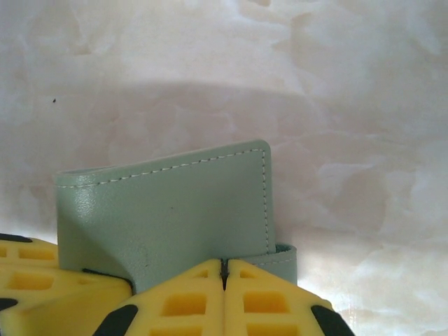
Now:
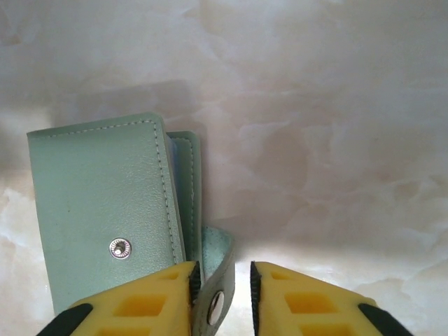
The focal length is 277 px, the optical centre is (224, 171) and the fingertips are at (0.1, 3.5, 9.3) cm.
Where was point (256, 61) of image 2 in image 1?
[344, 101]
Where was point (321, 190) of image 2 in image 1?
[398, 235]
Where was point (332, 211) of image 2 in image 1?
[407, 256]
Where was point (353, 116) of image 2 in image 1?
[438, 166]
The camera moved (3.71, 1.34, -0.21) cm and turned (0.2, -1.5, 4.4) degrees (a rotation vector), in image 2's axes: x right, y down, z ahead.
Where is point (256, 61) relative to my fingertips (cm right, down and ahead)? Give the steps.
Match in image 1: (344, 101)
Lens distortion: small
Corrected for the turn = (344, 101) rotated by (-0.2, 1.5, -4.4) degrees = (347, 92)
Disparity in x = 347 - 256 = 91 px
Pixels from centre = 347 - 224 = 123 px
Depth = (focal length * move right - pixels from centre * move ahead) / disparity = (277 * 3.71 - 123 * (-0.21)) / 91 = (1027.67 - (-25.83)) / 91 = 1053.5 / 91 = 11.6 cm
Right of the camera = (x - centre x) * depth / focal length = (256 - 224) * 11.6 / 277 = 1.3 cm
Down from the camera = (y - centre y) * depth / focal length = (61 - 171) * 11.6 / 277 = -4.6 cm
From the fingertips = (right, down, depth) - fingertips = (1.3, -4.6, 11.6) - (0.1, 3.5, 9.3) = (1.2, -8.1, 2.3) cm
Between the fingers? no
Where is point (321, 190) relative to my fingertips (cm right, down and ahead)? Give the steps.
Match in image 1: (398, 235)
Lens distortion: small
Corrected for the turn = (398, 235) rotated by (-0.2, 1.5, -4.4) degrees = (413, 223)
Disparity in x = 413 - 321 = 92 px
Pixels from centre = 413 - 224 = 189 px
Depth = (focal length * move right - pixels from centre * move ahead) / disparity = (277 * 3.71 - 189 * (-0.21)) / 92 = (1027.67 - (-39.69)) / 92 = 1067.36 / 92 = 11.6 cm
Right of the camera = (x - centre x) * depth / focal length = (321 - 224) * 11.6 / 277 = 4.1 cm
Down from the camera = (y - centre y) * depth / focal length = (190 - 171) * 11.6 / 277 = 0.8 cm
From the fingertips = (right, down, depth) - fingertips = (4.1, 0.8, 11.6) - (0.1, 3.5, 9.3) = (4.0, -2.7, 2.3) cm
Between the fingers? no
